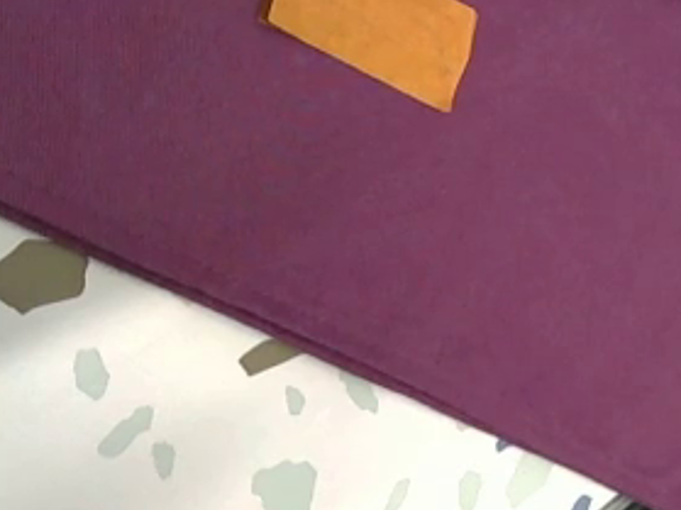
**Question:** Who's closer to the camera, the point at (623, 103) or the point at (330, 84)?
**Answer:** point at (330, 84)

